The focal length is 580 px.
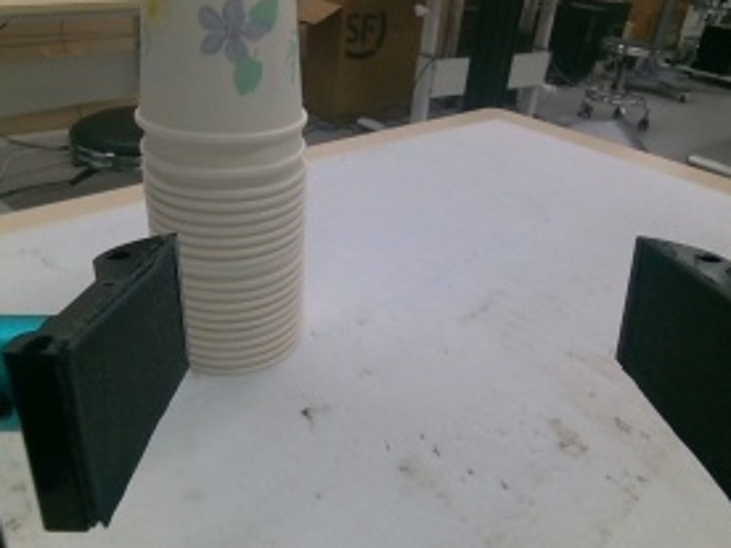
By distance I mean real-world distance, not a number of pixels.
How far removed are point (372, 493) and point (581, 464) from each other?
0.300ft

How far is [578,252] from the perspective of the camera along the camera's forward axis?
0.417m

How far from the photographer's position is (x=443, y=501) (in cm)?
22.4

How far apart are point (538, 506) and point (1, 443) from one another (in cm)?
21.5

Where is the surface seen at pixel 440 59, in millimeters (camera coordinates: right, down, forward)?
(293, -837, 2223)

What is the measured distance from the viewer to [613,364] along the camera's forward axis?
307 millimetres

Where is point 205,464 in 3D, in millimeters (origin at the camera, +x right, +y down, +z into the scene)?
(-64, 76, 229)

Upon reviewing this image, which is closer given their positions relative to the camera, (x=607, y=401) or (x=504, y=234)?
(x=607, y=401)

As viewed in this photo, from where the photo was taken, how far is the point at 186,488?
0.218 metres

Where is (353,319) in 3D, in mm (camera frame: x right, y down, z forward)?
(-7, 25, 322)

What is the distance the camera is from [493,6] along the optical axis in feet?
4.456

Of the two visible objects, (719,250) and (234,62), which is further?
(719,250)

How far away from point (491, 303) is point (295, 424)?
152 mm

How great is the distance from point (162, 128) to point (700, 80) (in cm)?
530.9

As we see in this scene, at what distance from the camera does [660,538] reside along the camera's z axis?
21.9 centimetres

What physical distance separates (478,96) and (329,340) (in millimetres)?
1298

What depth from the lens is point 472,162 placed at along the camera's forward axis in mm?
559

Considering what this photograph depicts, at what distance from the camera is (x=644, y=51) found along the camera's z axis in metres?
3.008

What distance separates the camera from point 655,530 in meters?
0.222

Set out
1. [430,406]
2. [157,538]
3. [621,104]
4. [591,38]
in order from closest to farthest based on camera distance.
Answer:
[157,538]
[430,406]
[621,104]
[591,38]

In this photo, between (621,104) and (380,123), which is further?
(621,104)

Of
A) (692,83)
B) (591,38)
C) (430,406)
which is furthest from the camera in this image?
(692,83)

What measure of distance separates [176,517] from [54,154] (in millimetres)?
2243
